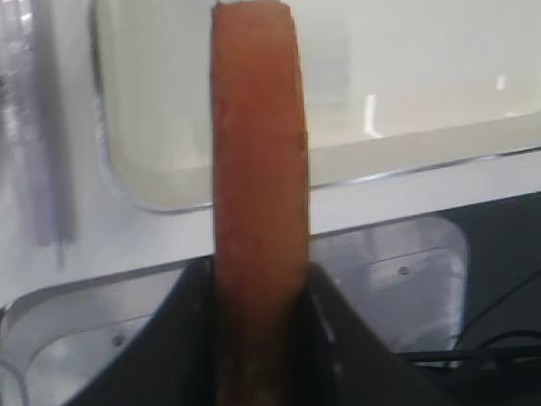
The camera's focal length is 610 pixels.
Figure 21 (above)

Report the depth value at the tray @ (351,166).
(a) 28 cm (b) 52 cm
(a)
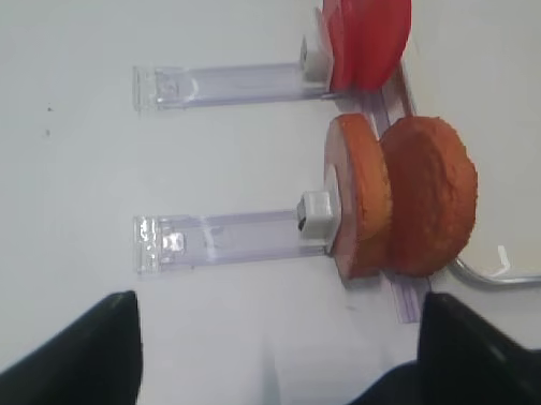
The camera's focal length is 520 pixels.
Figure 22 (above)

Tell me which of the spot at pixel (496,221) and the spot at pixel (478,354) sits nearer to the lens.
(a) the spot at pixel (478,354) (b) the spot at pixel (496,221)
(a)
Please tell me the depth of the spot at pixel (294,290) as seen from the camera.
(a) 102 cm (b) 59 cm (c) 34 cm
(c)
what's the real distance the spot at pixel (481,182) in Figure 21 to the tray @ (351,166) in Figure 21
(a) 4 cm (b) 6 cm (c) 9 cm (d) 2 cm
(c)
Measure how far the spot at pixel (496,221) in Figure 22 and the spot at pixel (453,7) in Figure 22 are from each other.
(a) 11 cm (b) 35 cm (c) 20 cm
(c)
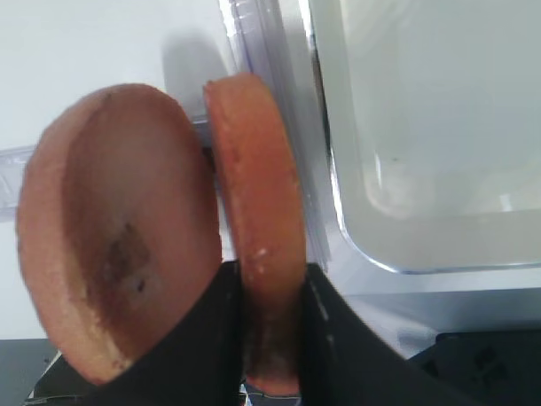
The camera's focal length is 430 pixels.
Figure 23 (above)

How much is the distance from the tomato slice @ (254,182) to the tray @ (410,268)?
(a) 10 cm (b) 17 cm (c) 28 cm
(a)
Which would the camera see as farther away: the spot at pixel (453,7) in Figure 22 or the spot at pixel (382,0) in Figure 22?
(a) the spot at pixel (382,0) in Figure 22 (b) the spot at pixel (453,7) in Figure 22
(b)
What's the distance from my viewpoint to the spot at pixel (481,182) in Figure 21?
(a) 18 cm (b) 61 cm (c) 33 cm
(c)
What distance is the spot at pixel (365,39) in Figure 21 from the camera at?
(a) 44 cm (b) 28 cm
(b)
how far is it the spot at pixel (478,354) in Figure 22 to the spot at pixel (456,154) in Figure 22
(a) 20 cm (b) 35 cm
(a)
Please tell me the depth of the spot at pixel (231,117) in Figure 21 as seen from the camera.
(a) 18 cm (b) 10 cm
(b)
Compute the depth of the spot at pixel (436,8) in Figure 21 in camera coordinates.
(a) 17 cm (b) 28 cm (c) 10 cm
(b)
